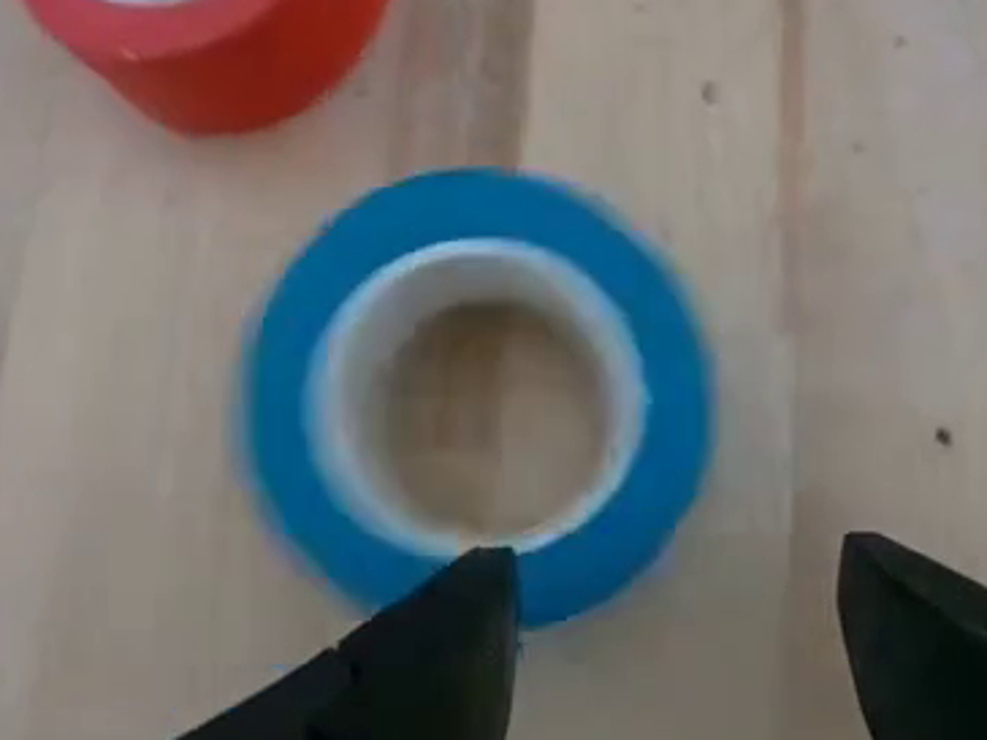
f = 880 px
To aim the arm at the blue tape roll at (454,207), jog it thirty-one millimetres to the left and forty millimetres up.
The separation between the fingertips and the red tape roll at (223,47) measures one hundred twelve millimetres.
Ignoring sideways offset, the blue tape roll at (454,207) is ahead of the fingertips along the gripper's pointing direction by thirty-three millimetres.
